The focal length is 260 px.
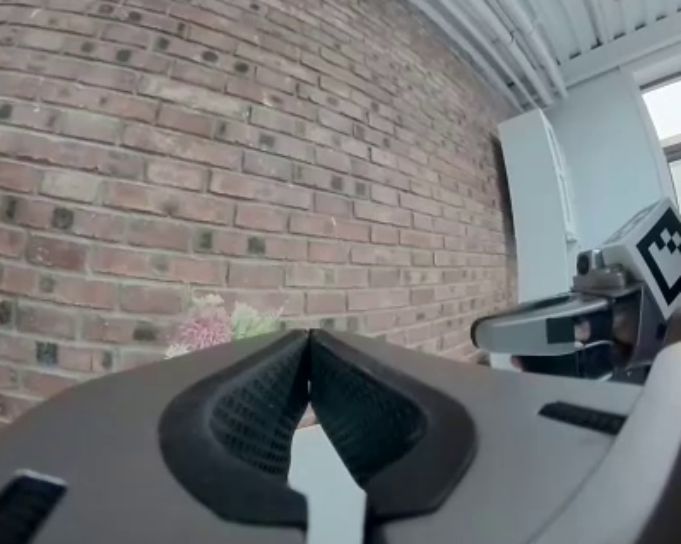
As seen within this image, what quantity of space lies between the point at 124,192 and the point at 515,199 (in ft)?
5.529

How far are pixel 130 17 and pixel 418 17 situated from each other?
1.476 m

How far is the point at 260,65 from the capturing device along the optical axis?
0.499m

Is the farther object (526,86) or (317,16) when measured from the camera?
(526,86)

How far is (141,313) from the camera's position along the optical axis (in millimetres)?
400

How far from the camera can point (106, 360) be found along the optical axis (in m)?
0.367

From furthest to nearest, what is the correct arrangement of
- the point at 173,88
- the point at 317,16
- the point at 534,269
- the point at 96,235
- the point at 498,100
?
1. the point at 498,100
2. the point at 534,269
3. the point at 317,16
4. the point at 173,88
5. the point at 96,235

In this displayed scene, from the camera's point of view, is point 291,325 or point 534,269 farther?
point 534,269

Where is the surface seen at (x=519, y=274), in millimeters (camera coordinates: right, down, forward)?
(966, 54, 1313)

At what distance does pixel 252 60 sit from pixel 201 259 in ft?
1.684

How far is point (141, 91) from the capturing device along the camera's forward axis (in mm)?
345

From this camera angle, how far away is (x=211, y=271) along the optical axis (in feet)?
1.558

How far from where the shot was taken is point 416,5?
101.8 cm

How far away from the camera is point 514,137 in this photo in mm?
1248

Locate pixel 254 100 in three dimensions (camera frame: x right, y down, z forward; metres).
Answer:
(-0.202, -0.403, 0.499)

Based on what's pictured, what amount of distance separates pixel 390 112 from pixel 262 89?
49.1 cm

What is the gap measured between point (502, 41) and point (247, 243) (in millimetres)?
2157

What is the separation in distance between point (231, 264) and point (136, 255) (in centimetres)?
18.5

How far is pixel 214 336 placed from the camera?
29.3 cm

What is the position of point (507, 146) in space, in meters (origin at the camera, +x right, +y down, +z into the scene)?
(1.007, -0.677, 1.287)

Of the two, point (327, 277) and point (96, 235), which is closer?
point (96, 235)

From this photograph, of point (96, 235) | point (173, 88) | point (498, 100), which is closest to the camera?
point (96, 235)

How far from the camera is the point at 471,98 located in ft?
4.163
